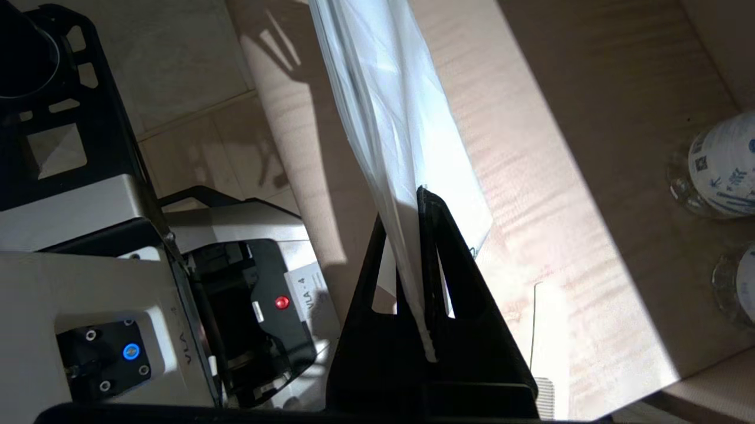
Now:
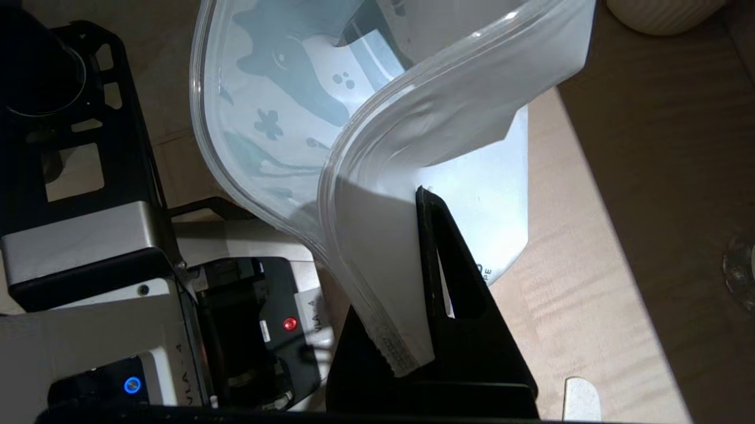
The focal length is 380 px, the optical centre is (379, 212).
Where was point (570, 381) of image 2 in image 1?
[538, 287]
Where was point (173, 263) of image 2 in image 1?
[162, 234]
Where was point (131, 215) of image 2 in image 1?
[117, 188]
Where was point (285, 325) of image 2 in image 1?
[277, 303]
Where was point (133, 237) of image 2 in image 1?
[120, 209]
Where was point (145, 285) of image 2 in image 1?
[136, 254]
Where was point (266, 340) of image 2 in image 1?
[260, 320]
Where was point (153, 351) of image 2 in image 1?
[149, 310]
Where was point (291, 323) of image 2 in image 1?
[283, 301]
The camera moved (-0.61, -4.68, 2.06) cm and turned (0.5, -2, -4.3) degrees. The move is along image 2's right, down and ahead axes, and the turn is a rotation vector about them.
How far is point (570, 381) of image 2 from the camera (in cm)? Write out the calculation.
In image 1: (538, 287)
Lens distortion: small
Without the rotation = (538, 287) rotated by (-0.5, 2, 4.3) degrees = (548, 304)
Shift in y = 304 - 381 = -77 px
Pixels from centre = 304 - 212 = 92 px
Depth = (focal length × move down - pixels from centre × move ahead) / shift = (380 × (-4.68) - 92 × 2.06) / (-77) = (-1778.4 - 189.52) / (-77) = -1967.92 / (-77) = 25.6 cm
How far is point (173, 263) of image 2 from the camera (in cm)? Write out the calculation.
In image 1: (162, 234)
Lens distortion: small
Without the rotation = (162, 234) rotated by (-0.5, 2, 4.3) degrees = (178, 221)
Shift in y = 221 - 263 = -42 px
Pixels from centre = 221 - 212 = 9 px
Depth = (focal length × move down - pixels from centre × move ahead) / shift = (380 × (-4.68) - 9 × 2.06) / (-42) = (-1778.4 - 18.54) / (-42) = -1796.94 / (-42) = 42.8 cm
